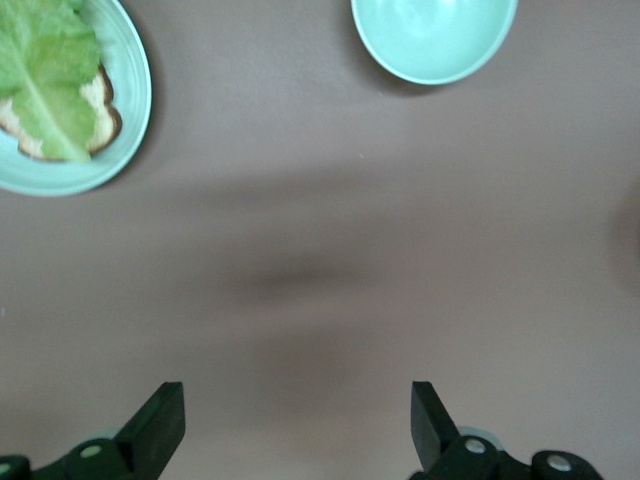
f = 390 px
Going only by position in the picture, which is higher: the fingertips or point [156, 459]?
In the picture, the fingertips appear higher than point [156, 459].
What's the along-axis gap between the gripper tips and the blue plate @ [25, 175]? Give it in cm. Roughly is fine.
Approx. 20 centimeters.
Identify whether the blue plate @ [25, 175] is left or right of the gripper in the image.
Hmm, left.
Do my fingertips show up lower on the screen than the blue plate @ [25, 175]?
Yes.
